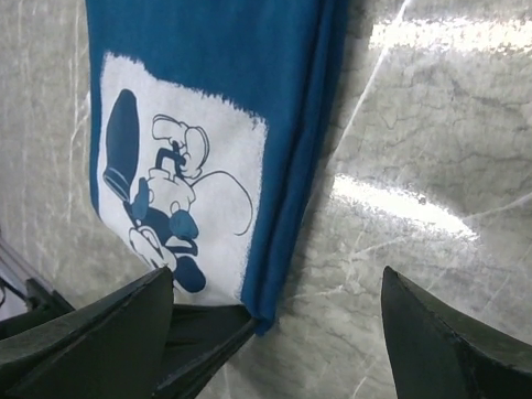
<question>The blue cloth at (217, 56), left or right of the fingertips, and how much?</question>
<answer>Left: 3.4cm.</answer>
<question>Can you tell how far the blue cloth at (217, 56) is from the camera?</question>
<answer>22.7cm.</answer>
